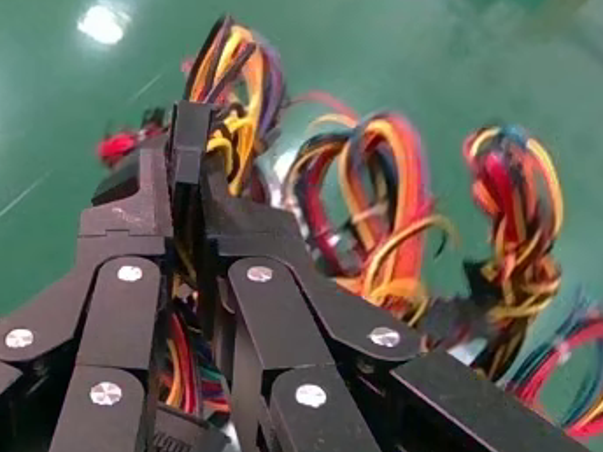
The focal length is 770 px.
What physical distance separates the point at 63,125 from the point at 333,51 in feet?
4.00

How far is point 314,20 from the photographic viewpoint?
113.75 inches

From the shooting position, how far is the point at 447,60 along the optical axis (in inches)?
124.11

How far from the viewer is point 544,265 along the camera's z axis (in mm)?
398

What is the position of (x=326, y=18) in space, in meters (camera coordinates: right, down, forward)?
(0.089, -0.791, 2.947)

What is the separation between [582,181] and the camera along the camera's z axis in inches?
117.52

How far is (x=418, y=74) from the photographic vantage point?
2.98 m

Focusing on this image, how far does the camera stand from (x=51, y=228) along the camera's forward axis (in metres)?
1.67

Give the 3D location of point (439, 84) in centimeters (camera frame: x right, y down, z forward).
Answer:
(49.5, -53.2, 299.9)

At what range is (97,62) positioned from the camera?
211.9 centimetres

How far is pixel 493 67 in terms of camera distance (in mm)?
3299

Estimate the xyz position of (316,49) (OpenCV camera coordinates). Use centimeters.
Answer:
(4.6, -62.9, 276.5)

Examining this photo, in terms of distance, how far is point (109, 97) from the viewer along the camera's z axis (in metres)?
2.05
